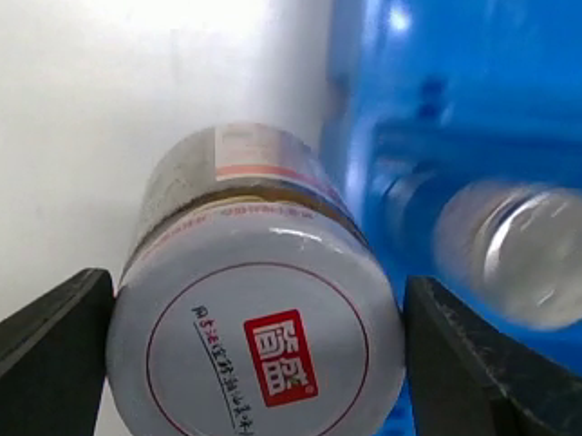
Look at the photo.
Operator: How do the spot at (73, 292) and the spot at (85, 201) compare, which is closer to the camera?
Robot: the spot at (73, 292)
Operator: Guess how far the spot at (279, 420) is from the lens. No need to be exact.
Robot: 14 centimeters
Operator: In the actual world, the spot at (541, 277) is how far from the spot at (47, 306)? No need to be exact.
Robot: 22 centimeters
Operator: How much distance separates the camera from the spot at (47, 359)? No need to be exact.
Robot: 11 centimeters
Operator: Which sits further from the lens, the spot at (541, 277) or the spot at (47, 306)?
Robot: the spot at (541, 277)
